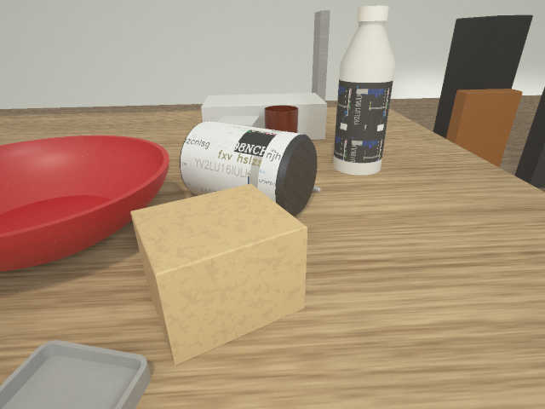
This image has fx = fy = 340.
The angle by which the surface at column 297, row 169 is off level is 90°.
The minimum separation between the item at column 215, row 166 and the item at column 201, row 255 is 3.2 cm.
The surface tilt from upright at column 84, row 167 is 48°.
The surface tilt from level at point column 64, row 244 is 51°.
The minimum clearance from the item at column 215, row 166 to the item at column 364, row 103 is 8.1 cm.
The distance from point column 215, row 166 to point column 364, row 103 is 17.7 cm.
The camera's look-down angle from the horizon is 27°.
